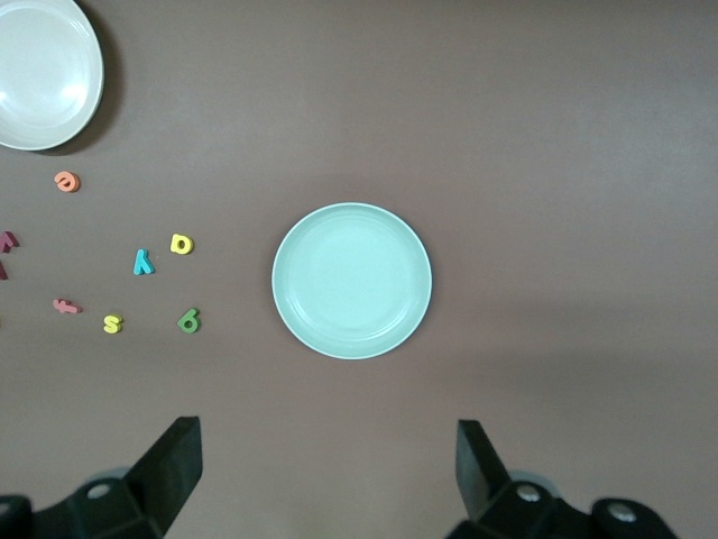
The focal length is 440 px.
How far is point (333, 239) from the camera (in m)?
0.55
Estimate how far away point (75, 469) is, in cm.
63.4
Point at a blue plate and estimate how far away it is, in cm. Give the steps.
Location: (352, 268)
Opposite edges: (273, 281), (431, 281)
Apparent span = 431 − 273 = 158 px
Real span ≈ 19.8 cm
Distance = focal length × real span / apparent span = 440 × 19.8 / 158 = 55.1 cm
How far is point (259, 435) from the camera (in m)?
0.61
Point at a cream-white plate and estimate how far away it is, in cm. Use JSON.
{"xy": [51, 55], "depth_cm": 53.2}
